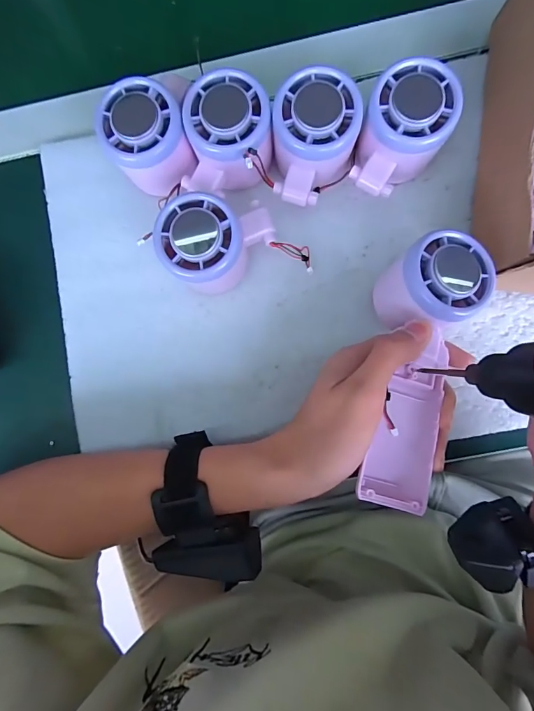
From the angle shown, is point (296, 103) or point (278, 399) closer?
point (296, 103)

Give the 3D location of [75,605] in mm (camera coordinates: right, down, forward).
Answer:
(-133, 174, 275)

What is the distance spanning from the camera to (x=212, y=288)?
11.52 inches

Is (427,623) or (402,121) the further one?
(427,623)

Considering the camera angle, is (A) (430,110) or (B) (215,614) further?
(B) (215,614)

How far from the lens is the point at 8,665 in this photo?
203 millimetres

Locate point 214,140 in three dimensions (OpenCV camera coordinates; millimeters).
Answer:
(-33, -136, 249)

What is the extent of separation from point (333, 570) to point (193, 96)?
15.29 inches

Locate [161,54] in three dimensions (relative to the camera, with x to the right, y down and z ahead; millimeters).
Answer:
(-192, -549, 721)

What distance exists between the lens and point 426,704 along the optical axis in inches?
8.97

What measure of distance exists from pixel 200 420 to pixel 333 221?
0.582 feet

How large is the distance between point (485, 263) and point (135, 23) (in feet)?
2.478

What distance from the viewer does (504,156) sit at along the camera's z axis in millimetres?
246

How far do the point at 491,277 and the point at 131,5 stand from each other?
0.765m

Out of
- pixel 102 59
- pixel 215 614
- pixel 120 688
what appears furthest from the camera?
pixel 102 59

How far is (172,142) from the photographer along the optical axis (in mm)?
254

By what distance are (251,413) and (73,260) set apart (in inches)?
7.05

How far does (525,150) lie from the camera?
22.5 cm

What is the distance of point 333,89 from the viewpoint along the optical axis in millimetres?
241

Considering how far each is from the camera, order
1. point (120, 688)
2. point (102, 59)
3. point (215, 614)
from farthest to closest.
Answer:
1. point (102, 59)
2. point (215, 614)
3. point (120, 688)

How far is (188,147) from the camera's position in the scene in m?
0.260

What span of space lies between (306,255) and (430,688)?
11.33 inches

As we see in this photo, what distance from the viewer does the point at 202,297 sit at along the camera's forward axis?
294 mm
